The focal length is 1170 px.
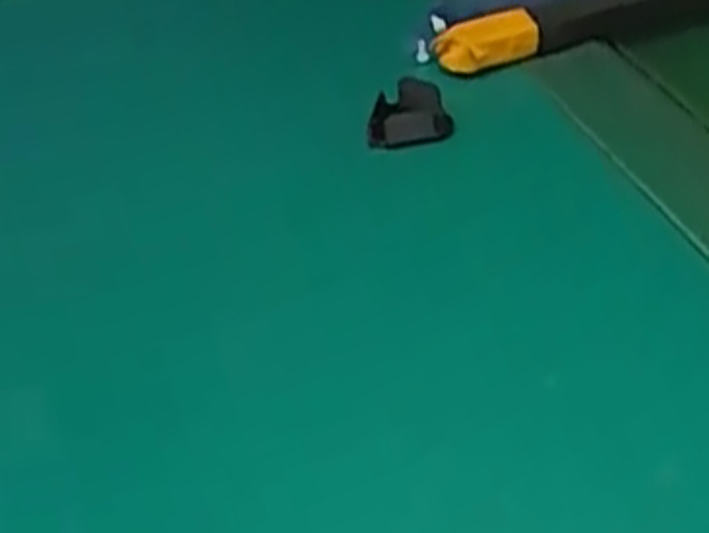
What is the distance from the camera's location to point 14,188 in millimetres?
913

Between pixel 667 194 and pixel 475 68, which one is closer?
pixel 667 194

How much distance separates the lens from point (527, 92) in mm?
565

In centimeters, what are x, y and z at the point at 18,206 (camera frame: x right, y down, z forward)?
(-26.4, -4.7, 93.9)

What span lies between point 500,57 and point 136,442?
69.5cm

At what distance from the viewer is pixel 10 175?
2.950ft

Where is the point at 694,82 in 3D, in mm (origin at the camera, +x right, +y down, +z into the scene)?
(196, -106, 666)

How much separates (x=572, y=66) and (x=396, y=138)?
100mm

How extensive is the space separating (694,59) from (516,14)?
127 millimetres

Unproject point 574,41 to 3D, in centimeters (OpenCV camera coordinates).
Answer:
(11.4, -11.7, 60.2)

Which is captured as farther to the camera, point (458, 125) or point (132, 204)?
point (132, 204)

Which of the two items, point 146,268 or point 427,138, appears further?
point 146,268

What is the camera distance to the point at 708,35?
0.639 metres

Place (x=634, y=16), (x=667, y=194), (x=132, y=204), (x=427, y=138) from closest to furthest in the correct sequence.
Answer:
(x=667, y=194)
(x=427, y=138)
(x=634, y=16)
(x=132, y=204)

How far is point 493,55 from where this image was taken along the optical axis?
0.591 metres

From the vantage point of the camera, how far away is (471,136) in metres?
0.555

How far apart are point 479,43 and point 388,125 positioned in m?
0.079

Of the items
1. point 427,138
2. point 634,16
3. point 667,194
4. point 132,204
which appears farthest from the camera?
point 132,204

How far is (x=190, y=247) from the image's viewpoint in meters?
1.008

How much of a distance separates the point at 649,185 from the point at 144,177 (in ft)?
1.731

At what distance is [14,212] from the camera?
0.945 m

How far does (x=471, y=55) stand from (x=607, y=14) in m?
0.077

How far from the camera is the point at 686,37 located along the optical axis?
63.2 centimetres
